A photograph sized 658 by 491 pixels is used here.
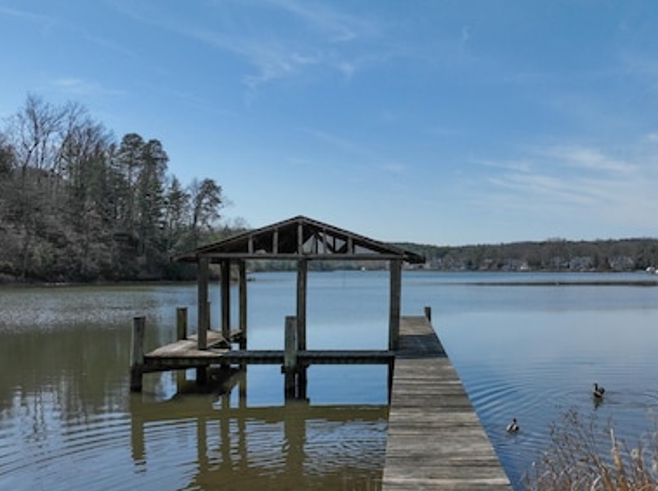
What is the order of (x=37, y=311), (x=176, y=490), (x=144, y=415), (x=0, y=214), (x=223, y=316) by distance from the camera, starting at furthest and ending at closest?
(x=0, y=214) → (x=37, y=311) → (x=223, y=316) → (x=144, y=415) → (x=176, y=490)

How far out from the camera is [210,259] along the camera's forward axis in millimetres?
14484

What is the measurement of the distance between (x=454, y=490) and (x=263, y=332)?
1913 cm

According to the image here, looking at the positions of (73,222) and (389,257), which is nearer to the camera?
(389,257)

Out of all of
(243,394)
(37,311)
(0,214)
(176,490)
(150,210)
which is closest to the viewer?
(176,490)

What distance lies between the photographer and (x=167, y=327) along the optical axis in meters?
24.3

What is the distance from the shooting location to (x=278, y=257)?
513 inches

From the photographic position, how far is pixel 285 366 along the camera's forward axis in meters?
12.7

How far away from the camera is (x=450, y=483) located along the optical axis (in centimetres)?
502

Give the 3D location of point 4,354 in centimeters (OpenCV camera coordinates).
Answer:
(-816, 282, 1736)

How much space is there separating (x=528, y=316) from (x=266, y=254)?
19503 mm

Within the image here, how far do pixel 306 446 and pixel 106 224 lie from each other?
182ft

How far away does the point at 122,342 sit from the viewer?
20.0m

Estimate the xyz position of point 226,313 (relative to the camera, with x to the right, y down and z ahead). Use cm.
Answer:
(-252, 172, 1652)

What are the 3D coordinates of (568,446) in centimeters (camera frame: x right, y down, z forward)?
(282, 238, 722)

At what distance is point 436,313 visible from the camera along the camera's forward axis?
107 ft

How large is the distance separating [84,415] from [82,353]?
696cm

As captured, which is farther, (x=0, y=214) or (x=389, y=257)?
(x=0, y=214)

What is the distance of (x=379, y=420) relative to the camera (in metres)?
11.0

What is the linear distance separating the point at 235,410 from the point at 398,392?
4162 millimetres

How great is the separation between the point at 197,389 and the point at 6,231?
141 feet

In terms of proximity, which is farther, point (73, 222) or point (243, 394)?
point (73, 222)

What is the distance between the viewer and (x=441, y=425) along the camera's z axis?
707 cm
